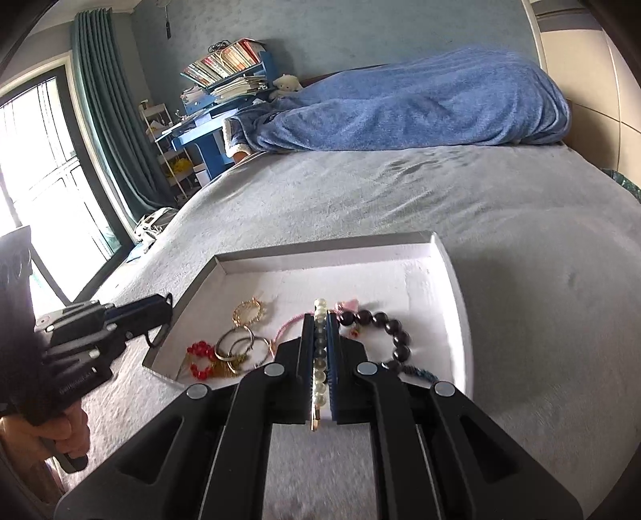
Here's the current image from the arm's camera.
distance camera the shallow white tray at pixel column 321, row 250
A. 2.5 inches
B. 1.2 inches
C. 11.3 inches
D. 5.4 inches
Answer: C
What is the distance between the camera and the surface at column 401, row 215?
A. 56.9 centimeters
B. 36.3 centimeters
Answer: B
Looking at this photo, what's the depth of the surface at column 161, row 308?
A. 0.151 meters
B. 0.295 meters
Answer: A
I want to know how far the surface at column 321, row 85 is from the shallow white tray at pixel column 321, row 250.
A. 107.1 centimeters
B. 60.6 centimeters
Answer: A
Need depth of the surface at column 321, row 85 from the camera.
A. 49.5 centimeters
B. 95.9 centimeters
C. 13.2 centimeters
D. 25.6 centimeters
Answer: B
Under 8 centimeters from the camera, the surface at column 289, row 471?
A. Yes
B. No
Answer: B
